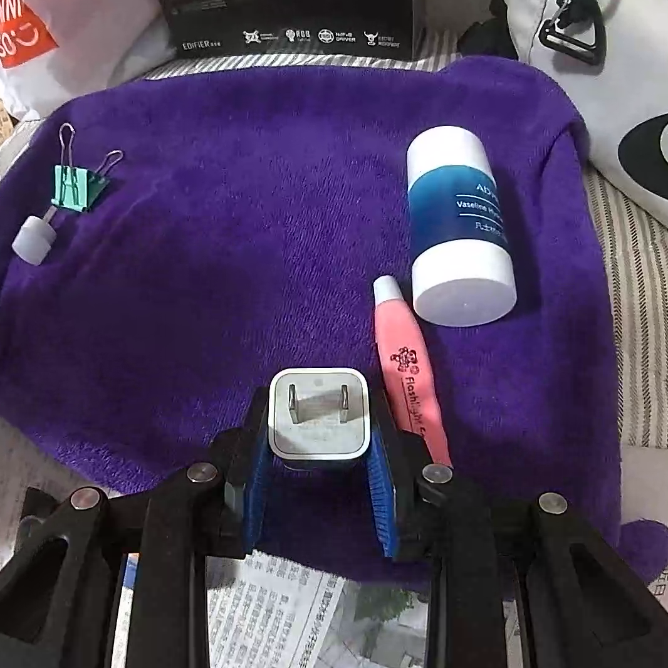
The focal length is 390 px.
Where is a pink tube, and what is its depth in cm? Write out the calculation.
Pixel: (404, 357)
Edges: (384, 377), (431, 367)
Span in the image = √((431 - 384)² + (377 - 367)²) = 48 px
Physical span ≈ 1.6 cm
Distance from the camera = focal length × physical span / span in the image = 390 × 1.6 / 48 = 13.0 cm
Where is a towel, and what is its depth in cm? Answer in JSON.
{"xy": [247, 221], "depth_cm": 17.4}
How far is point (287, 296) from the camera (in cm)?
15.2
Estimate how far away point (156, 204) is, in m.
0.188
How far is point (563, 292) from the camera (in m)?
0.117
